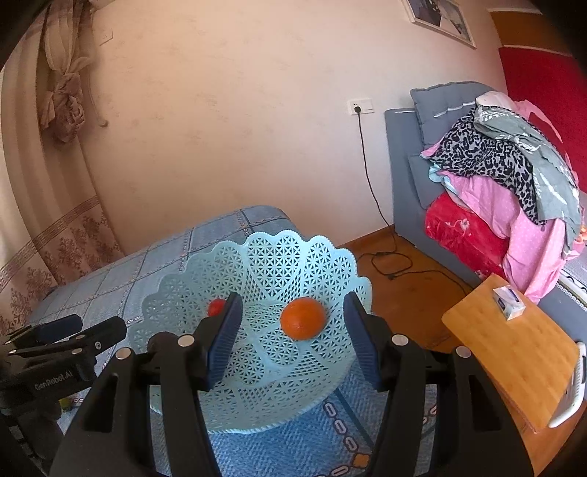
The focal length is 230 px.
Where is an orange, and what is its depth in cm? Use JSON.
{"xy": [302, 320], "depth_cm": 17.3}
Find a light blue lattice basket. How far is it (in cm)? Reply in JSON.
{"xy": [276, 376], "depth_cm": 16.1}
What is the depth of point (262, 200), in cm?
117.2
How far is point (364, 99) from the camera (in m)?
1.081
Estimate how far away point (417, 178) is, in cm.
112.7
